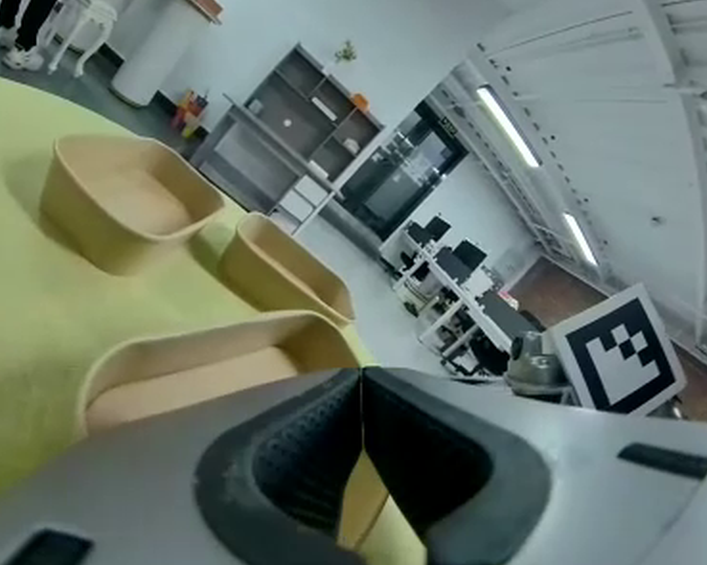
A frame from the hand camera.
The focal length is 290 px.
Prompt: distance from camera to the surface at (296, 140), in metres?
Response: Roughly 1.905 m from the viewpoint.

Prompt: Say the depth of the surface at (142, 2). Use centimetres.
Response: 114.0 cm.

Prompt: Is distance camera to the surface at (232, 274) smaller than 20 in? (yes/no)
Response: yes

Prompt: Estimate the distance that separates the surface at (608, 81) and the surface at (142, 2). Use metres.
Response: Approximately 3.538 m.

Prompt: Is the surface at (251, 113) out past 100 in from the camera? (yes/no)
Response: no

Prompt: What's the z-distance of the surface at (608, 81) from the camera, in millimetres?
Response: I'd estimate 1445 mm.

